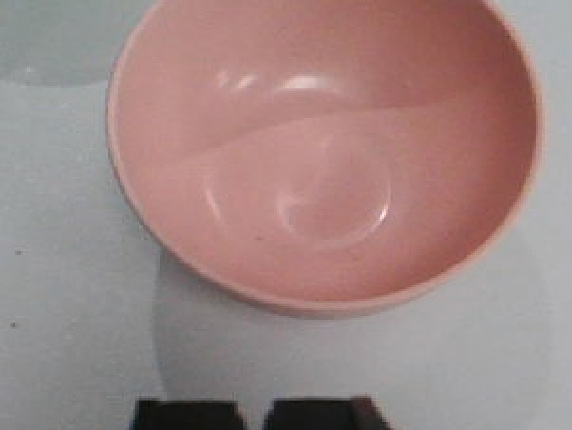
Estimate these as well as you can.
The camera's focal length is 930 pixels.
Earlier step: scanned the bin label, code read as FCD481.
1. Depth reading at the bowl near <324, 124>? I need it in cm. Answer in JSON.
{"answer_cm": 34.2}
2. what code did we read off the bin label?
FCD481
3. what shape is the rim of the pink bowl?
round
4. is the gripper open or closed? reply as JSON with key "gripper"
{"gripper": "open"}
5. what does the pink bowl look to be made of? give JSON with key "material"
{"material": "plastic"}
